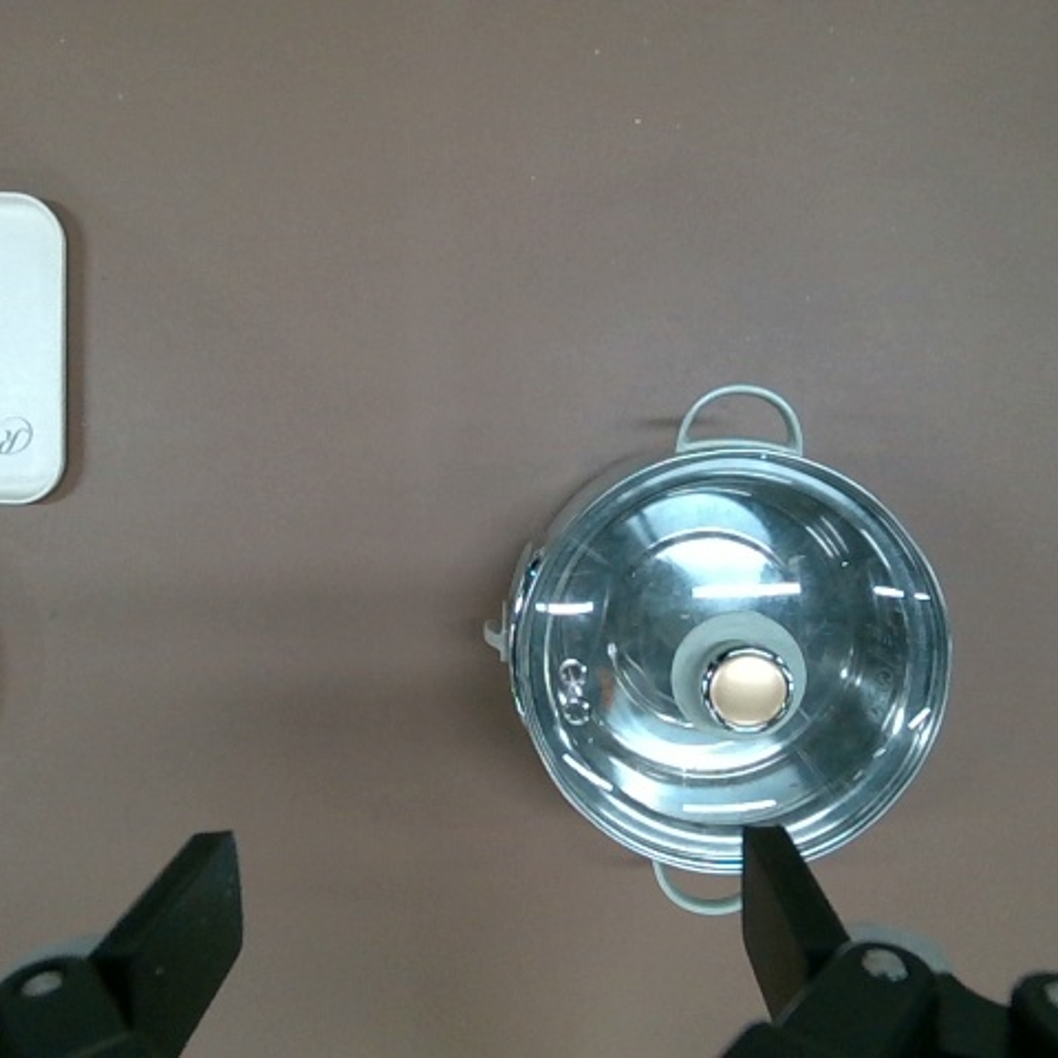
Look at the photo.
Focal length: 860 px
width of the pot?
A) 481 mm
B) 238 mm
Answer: B)
